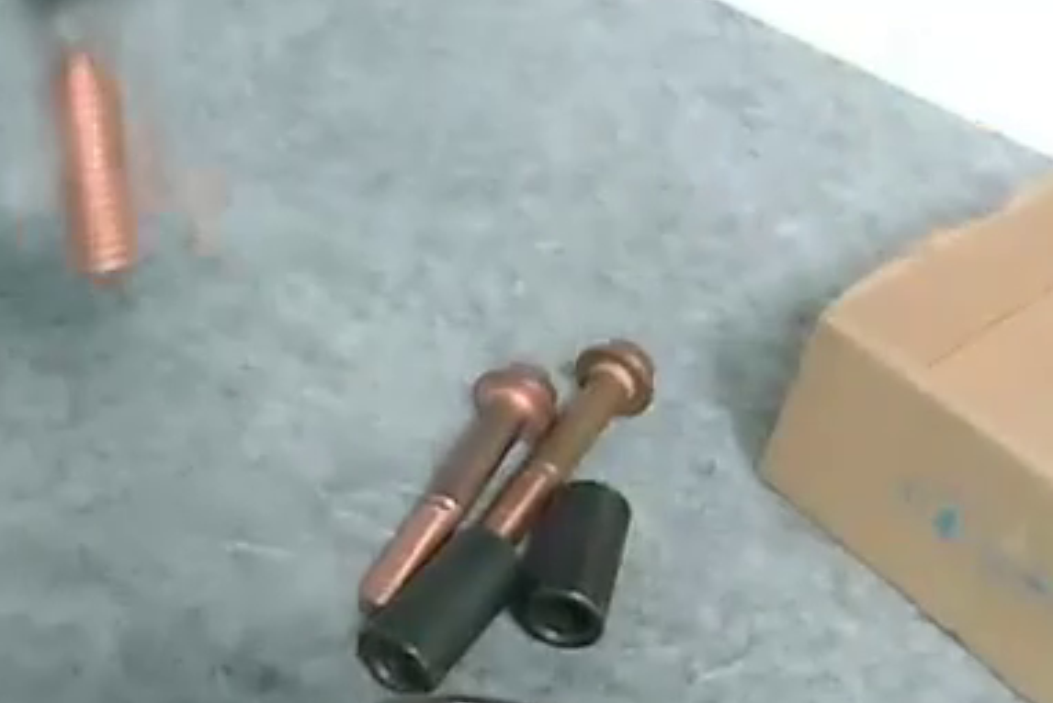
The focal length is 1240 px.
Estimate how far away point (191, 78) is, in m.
0.370
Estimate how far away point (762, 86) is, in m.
0.428
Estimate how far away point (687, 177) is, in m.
0.379
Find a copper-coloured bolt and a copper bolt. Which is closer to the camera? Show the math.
Copper-coloured bolt: at (95, 141), depth ≈ 15.1 cm
Copper bolt: at (519, 403), depth ≈ 27.9 cm
Compare the depths: 15.1 < 27.9
Closer: copper-coloured bolt
